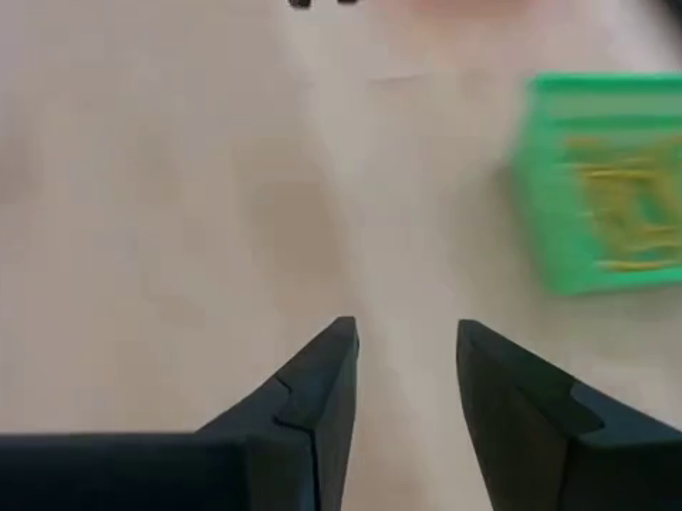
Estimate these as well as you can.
Which object has the greater depth, the point at x=515, y=490 or the point at x=671, y=361? It's the point at x=671, y=361.
What's the depth to the point at x=415, y=288? Approximately 23cm.
does the point at x=594, y=63 exceed 60cm in distance from the camera
(Y/N) N
For the point at x=429, y=111 and the point at x=475, y=286, which is farther from the camera? The farther one is the point at x=429, y=111.
Length of the straight line joining the point at x=475, y=286 and the point at x=594, y=63? My estimate is 21cm.
Estimate the true distance between the point at x=429, y=111 and the point at x=415, y=288. approx 12cm
Distance of the point at x=360, y=142 from the lens? Looks like 27cm.
